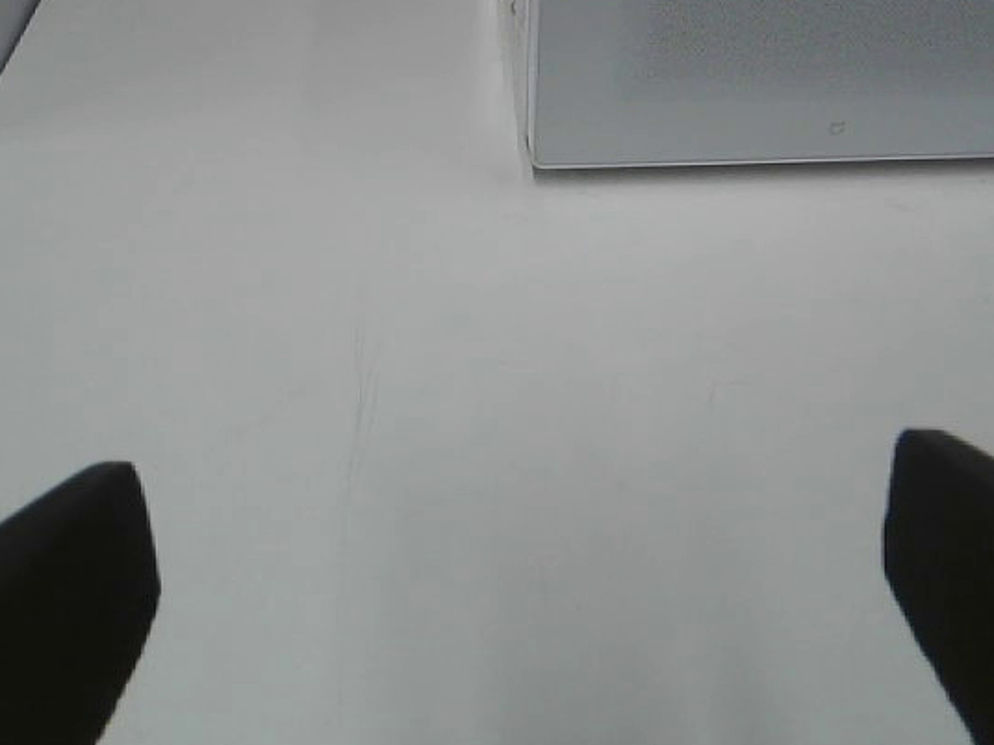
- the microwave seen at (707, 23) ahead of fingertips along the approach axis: 382 mm
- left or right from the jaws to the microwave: right
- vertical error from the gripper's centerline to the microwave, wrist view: up: 33 mm
